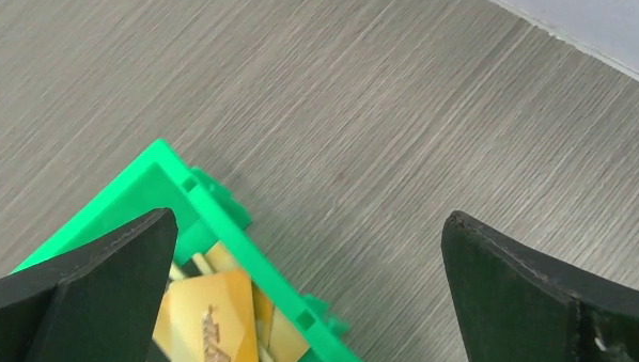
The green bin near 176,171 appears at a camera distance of 9 in.
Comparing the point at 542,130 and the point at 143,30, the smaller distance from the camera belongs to the point at 542,130.
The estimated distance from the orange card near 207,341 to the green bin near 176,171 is 4 in.
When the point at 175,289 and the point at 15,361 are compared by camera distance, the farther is the point at 175,289.
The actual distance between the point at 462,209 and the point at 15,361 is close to 9 in.
